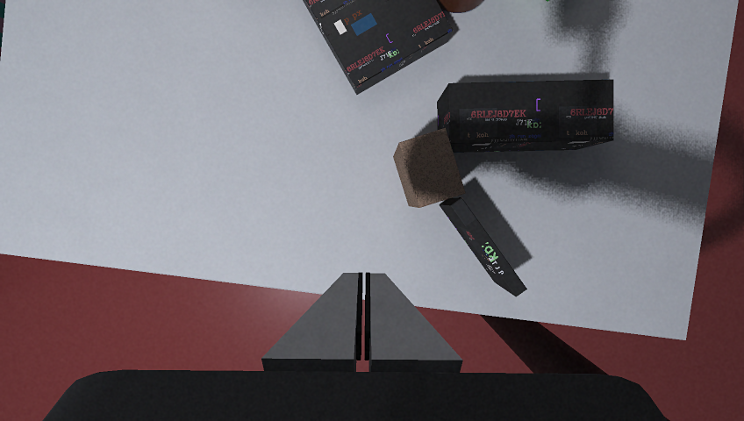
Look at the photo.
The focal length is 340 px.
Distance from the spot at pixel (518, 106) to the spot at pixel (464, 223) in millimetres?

Approximately 125 mm.

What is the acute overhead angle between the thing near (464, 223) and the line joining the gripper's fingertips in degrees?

Approximately 53 deg.

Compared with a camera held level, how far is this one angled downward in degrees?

Approximately 88 deg.

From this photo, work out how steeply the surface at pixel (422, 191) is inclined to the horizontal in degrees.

Approximately 0 deg.

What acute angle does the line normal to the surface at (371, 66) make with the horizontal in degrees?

Approximately 90 deg.

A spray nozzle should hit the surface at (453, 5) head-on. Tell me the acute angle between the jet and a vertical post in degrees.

Approximately 90 deg.

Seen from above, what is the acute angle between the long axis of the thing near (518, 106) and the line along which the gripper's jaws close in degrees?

Approximately 2 deg.

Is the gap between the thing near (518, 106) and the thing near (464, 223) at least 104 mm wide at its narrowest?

No.

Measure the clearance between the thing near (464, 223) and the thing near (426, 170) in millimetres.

Approximately 6 mm.

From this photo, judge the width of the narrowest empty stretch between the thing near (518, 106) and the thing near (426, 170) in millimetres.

Approximately 8 mm.

